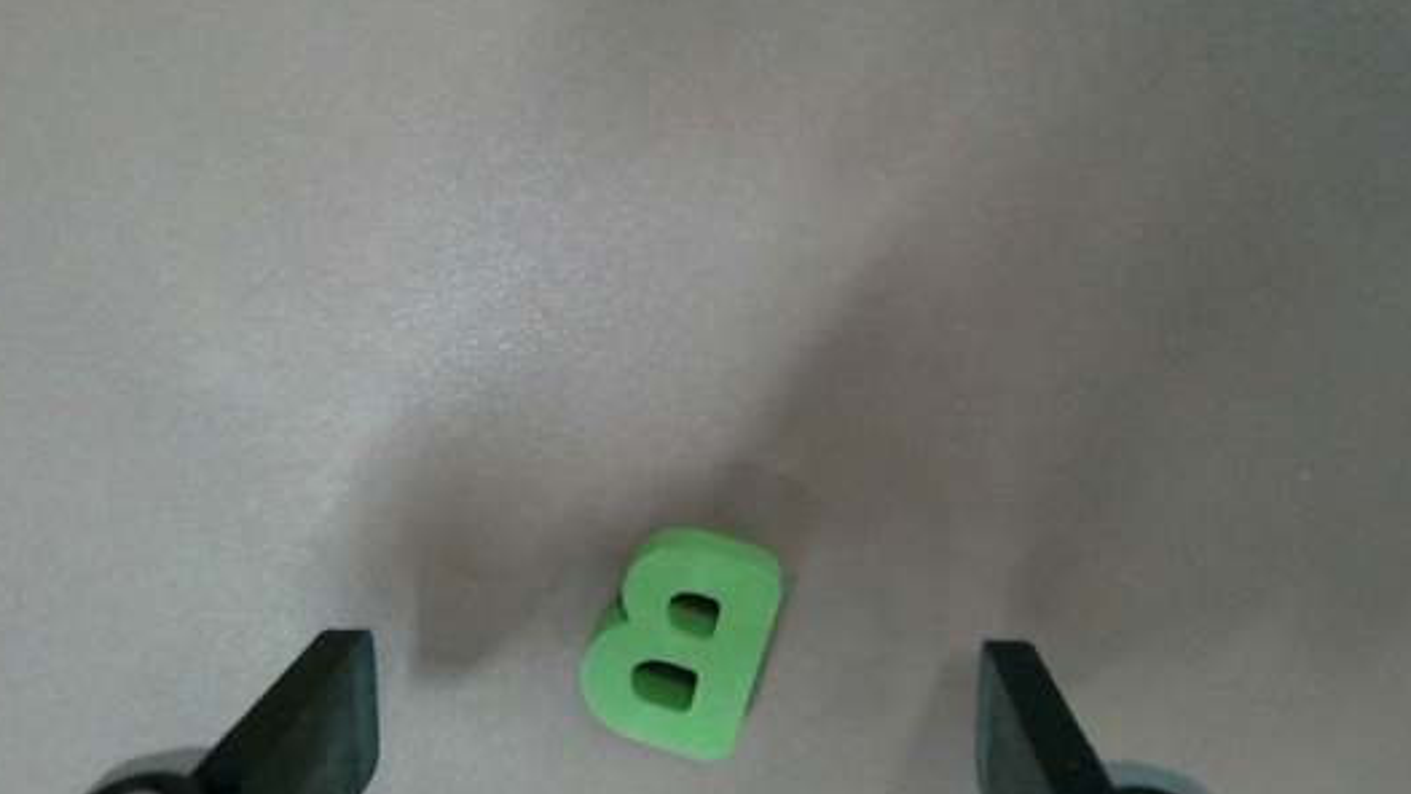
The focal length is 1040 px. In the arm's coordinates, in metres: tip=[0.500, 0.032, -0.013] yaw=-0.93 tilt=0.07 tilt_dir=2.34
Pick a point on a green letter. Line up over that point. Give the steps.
Green letter: at (677, 650)
Spot straight below the gripper: (678, 691)
Error right in the picture ~ 0.002 m
Error up in the picture ~ 0.012 m
Picture right, in the arm's axes = (cos(yaw), sin(yaw)) = (cos(-0.93), sin(-0.93)) = (0.598, -0.802)
Picture up, in the arm's axes = (-sin(yaw), cos(yaw)) = (0.802, 0.598)
Move = error right * picture right + error up * picture up = 0.002 * (0.598, -0.802) + 0.012 * (0.802, 0.598) = (0.011, 0.006) m
New position = tip + move = (0.500, 0.032) + (0.011, 0.006) = (0.511, 0.038) m
Distance to move = sqrt(0.011**2 + 0.006**2) = 0.013 m
Lined up to begin with (within 0.02 m)? 0.013 < 0.02, so yes
